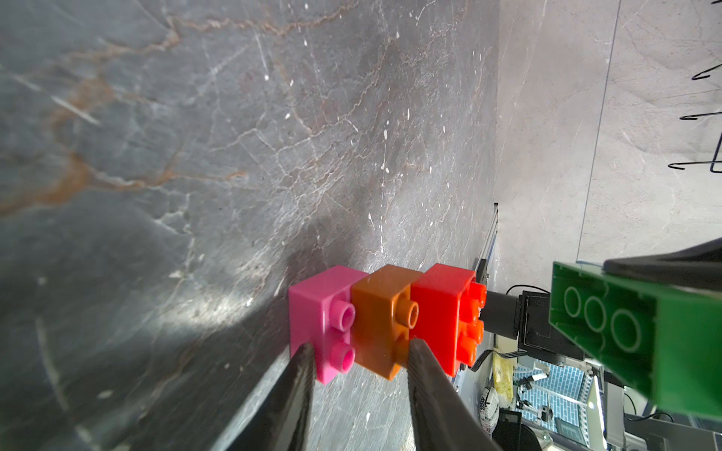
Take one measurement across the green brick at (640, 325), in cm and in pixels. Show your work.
Real size ~ 3.1 cm
Endpoints: (628, 385), (650, 283)
Size in pixels = sqrt((650 - 628)**2 + (385 - 283)**2) = 104 px
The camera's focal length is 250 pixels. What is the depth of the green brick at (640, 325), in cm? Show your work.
Depth = focal length * real size / size in pixels = 250 * 3.1 / 104 = 7.5 cm
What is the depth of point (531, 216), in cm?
63.7
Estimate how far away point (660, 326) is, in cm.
7.5
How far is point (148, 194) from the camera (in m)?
0.062
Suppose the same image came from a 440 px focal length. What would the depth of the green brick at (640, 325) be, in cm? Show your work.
Depth = focal length * real size / size in pixels = 440 * 3.1 / 104 = 13.1 cm
